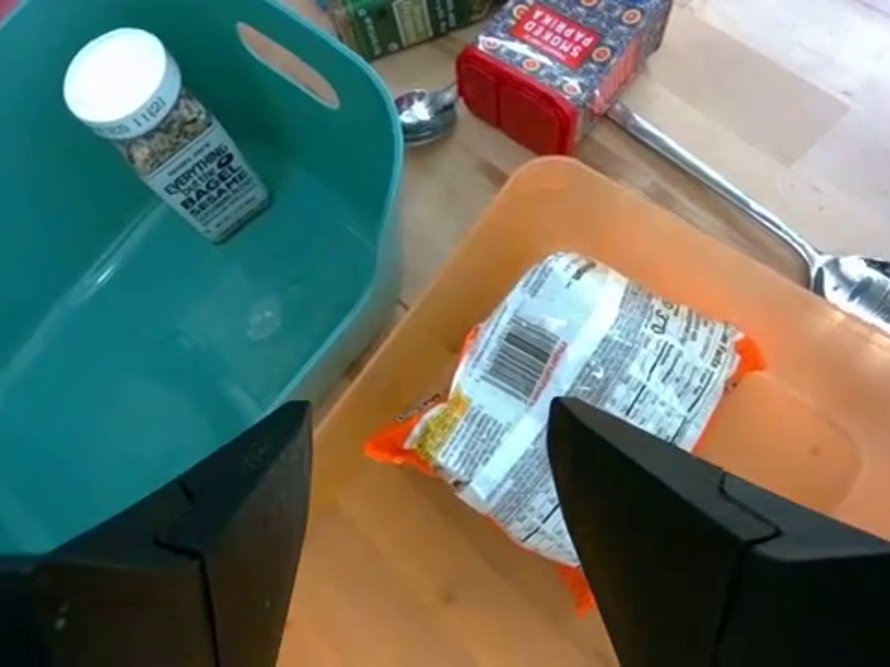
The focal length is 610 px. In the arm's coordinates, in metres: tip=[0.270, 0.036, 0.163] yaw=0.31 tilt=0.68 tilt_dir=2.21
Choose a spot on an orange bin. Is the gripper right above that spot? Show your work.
Orange bin: pixel (761, 465)
Spot straight below the gripper: (501, 470)
Error right in the image ≈ 0.106 m
Error up in the image ≈ 0.003 m
Image right, in the arm's axes = (cos(yaw), sin(yaw)) = (cos(0.31), sin(0.31)) = (0.952, 0.305)
Image up, in the arm's axes = (-sin(yaw), cos(yaw)) = (-0.305, 0.952)
Move = error right * image right + error up * image up = 0.106 * (0.952, 0.305) + 0.003 * (-0.305, 0.952) = (0.100, 0.035) m
Goal = tip + move = (0.270, 0.036) + (0.100, 0.035) = (0.370, 0.071) m
Distance to move = sqrt(0.100^2 + 0.035^2) = 0.106 m
Lined up (within 0.02 m)? 0.106 >= 0.02, so no
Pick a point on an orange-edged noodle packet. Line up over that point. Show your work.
Orange-edged noodle packet: pixel (590, 352)
Spot straight below the gripper: (501, 470)
Error right in the image ≈ 0.037 m
Error up in the image ≈ 0.043 m
Image right, in the arm's axes = (cos(yaw), sin(yaw)) = (cos(0.31), sin(0.31)) = (0.952, 0.305)
Image up, in the arm's axes = (-sin(yaw), cos(yaw)) = (-0.305, 0.952)
Move = error right * image right + error up * image up = 0.037 * (0.952, 0.305) + 0.043 * (-0.305, 0.952) = (0.022, 0.052) m
Goal = tip + move = (0.270, 0.036) + (0.022, 0.052) = (0.292, 0.088) m
Distance to move = sqrt(0.022^2 + 0.052^2) = 0.056 m
Lined up before the move (within 0.02 m)? 0.056 >= 0.02, so no
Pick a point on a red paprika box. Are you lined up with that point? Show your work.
Red paprika box: pixel (575, 58)
Spot straight below the gripper: (501, 470)
Error right in the image ≈ 0.043 m
Error up in the image ≈ 0.183 m
Image right, in the arm's axes = (cos(yaw), sin(yaw)) = (cos(0.31), sin(0.31)) = (0.952, 0.305)
Image up, in the arm's axes = (-sin(yaw), cos(yaw)) = (-0.305, 0.952)
Move = error right * image right + error up * image up = 0.043 * (0.952, 0.305) + 0.183 * (-0.305, 0.952) = (-0.015, 0.187) m
Goal = tip + move = (0.270, 0.036) + (-0.015, 0.187) = (0.255, 0.223) m
Distance to move = sqrt((-0.015)^2 + 0.187^2) = 0.188 m
Lined up (within 0.02 m)? 0.188 >= 0.02, so no
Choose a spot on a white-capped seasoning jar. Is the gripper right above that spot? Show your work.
White-capped seasoning jar: pixel (158, 138)
Spot straight below the gripper: (501, 470)
Error right in the image ≈ -0.128 m
Error up in the image ≈ 0.131 m
Image right, in the arm's axes = (cos(yaw), sin(yaw)) = (cos(0.31), sin(0.31)) = (0.952, 0.305)
Image up, in the arm's axes = (-sin(yaw), cos(yaw)) = (-0.305, 0.952)
Move = error right * image right + error up * image up = -0.128 * (0.952, 0.305) + 0.131 * (-0.305, 0.952) = (-0.162, 0.086) m
Goal = tip + move = (0.270, 0.036) + (-0.162, 0.086) = (0.108, 0.122) m
Distance to move = sqrt((-0.162)^2 + 0.086^2) = 0.183 m
Lined up (within 0.02 m)? 0.183 >= 0.02, so no
